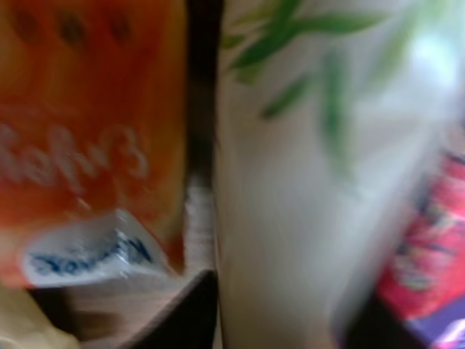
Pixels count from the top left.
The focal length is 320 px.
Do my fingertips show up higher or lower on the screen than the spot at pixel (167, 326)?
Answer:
Higher
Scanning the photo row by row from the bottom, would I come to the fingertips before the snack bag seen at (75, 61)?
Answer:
Yes
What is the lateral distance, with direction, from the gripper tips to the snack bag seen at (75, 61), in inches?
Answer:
Left: 1.5 in
